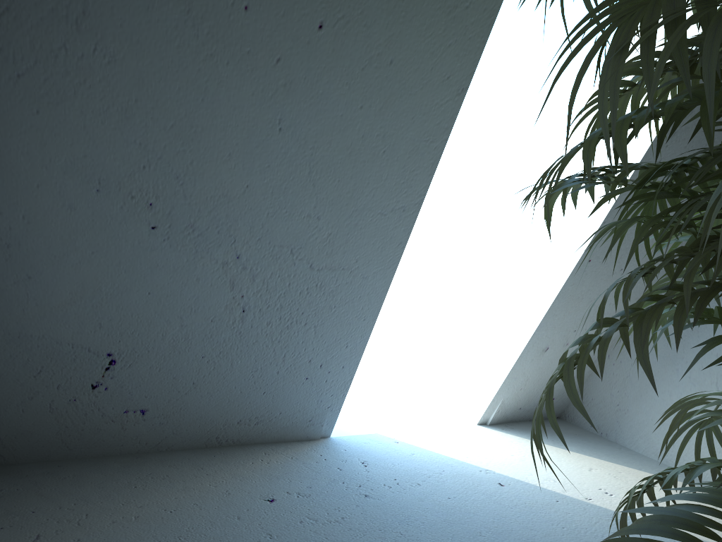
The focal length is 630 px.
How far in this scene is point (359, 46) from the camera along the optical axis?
1.40 metres

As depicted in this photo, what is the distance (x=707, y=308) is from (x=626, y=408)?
5.88 ft

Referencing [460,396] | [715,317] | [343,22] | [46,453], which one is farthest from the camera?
[460,396]

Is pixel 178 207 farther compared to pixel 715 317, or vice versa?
pixel 178 207

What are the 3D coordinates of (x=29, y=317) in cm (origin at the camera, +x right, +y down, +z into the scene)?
(-87, 12, 164)

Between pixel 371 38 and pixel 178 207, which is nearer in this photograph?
pixel 371 38

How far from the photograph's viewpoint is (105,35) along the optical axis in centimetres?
123

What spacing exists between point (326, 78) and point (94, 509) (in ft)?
4.29

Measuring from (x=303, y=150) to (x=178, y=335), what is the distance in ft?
2.27

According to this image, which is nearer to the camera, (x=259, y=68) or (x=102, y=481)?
(x=259, y=68)

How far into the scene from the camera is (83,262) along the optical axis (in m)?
1.57

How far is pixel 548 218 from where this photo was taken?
0.64 meters

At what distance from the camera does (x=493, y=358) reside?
101 inches

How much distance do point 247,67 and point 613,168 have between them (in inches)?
32.1

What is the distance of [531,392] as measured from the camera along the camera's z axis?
2614 mm

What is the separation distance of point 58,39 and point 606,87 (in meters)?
1.11

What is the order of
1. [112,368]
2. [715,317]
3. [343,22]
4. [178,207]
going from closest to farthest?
[715,317]
[343,22]
[178,207]
[112,368]

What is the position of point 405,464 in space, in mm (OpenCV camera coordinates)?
(155, 672, 2170)

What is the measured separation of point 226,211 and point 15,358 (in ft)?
2.41

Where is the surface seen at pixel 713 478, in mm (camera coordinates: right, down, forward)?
(463, 272, 820)

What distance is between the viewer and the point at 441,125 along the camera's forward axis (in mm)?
1596

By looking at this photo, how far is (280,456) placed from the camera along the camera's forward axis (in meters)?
2.19

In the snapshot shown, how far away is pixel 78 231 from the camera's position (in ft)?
4.95
